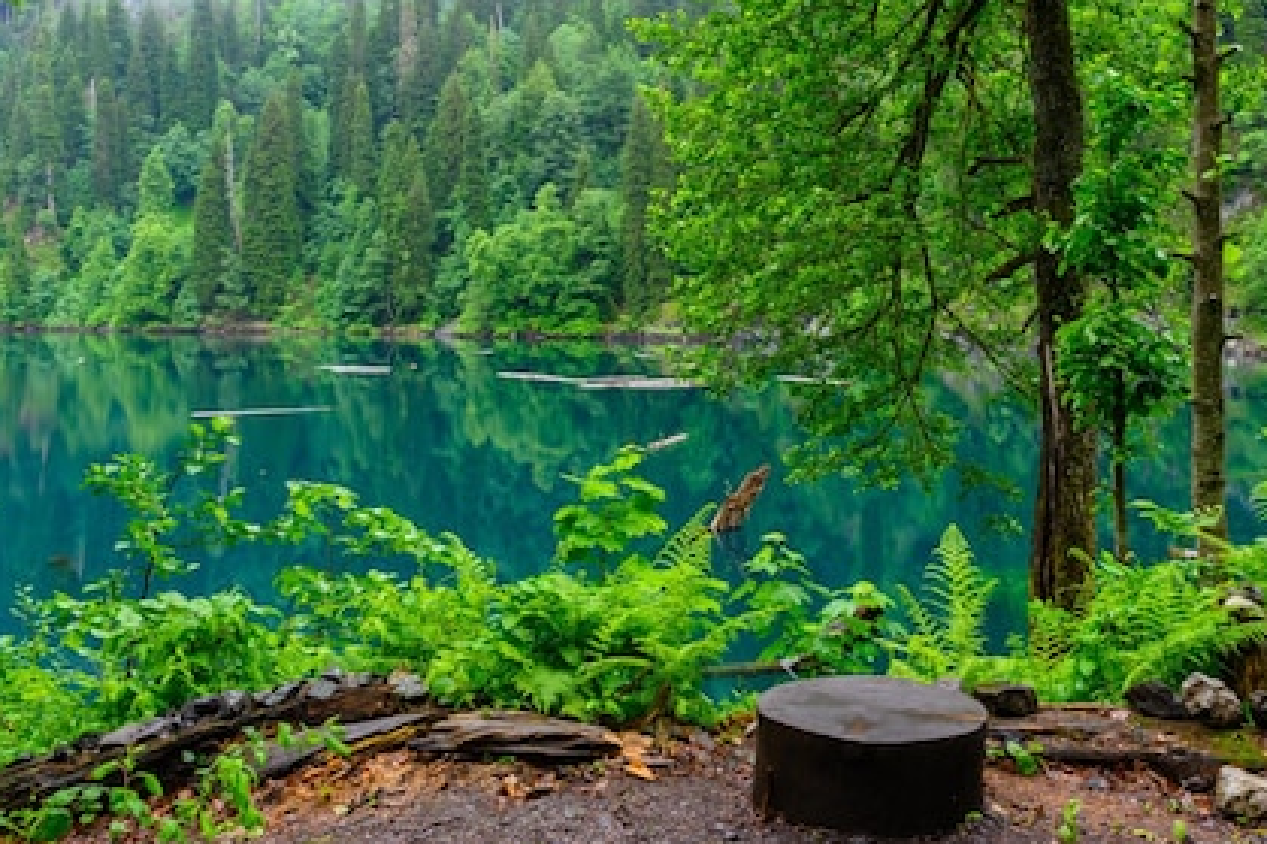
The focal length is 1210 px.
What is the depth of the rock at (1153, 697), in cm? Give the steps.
Opposite edges: (1123, 696), (1185, 706)
Real size ~ 24.8 cm
Size in pixels = sqrt((1185 - 1123)**2 + (706 - 696)**2) = 63 px
Depth = focal length * real size / size in pixels = 1210 * 24.8 / 63 = 476.3 cm
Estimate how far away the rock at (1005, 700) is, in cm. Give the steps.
Opposite edges: (973, 697), (1038, 697)
Real size ~ 26.7 cm
Size in pixels = 1038 - 973 = 65 px
Depth = focal length * real size / size in pixels = 1210 * 26.7 / 65 = 497.0 cm
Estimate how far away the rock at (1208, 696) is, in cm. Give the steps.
Opposite edges: (1180, 686), (1244, 719)
Real size ~ 28.0 cm
Size in pixels = sqrt((1244 - 1180)**2 + (719 - 686)**2) = 72 px
Depth = focal length * real size / size in pixels = 1210 * 28.0 / 72 = 470.6 cm
